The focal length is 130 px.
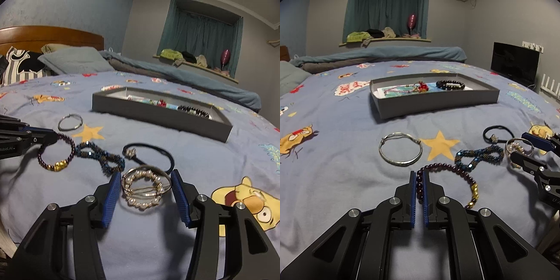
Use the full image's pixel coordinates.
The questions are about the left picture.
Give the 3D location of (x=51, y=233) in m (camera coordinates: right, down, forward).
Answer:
(-0.045, 0.046, 0.042)

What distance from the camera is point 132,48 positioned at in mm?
2121

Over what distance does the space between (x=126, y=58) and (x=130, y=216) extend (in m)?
1.515

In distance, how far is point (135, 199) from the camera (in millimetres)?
114

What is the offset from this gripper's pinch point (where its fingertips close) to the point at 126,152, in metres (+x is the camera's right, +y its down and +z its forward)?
(-0.022, -0.023, 0.026)

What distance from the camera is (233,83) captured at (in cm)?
177.2

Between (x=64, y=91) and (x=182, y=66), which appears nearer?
(x=64, y=91)

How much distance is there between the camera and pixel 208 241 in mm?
40

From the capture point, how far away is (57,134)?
0.172 meters

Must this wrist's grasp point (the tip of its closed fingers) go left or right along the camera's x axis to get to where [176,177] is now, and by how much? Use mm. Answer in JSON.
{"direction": "right", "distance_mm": 24}

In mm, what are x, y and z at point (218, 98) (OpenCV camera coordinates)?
(659, -355, 934)

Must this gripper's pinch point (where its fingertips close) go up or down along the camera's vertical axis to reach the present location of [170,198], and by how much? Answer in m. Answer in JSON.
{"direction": "down", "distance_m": 0.019}

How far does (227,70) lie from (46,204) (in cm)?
290.5

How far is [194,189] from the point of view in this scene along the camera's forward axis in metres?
0.085

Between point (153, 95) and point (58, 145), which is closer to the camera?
point (58, 145)

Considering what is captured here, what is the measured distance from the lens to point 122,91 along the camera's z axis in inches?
15.99

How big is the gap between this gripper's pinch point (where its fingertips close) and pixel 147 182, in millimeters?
6

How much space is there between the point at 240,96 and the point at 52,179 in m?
1.389

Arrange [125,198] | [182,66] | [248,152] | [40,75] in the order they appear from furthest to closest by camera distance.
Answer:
[182,66]
[40,75]
[248,152]
[125,198]

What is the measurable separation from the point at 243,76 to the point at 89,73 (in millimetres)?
2431

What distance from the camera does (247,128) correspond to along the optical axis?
1.099ft

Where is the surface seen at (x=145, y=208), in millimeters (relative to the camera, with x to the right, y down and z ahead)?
(4, 60, 107)

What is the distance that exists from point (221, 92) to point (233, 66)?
1.403m

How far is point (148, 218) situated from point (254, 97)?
4.657 feet

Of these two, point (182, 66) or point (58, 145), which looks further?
point (182, 66)

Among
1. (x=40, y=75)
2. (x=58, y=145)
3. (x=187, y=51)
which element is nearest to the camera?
(x=58, y=145)

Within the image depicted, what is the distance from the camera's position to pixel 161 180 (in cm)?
12.9
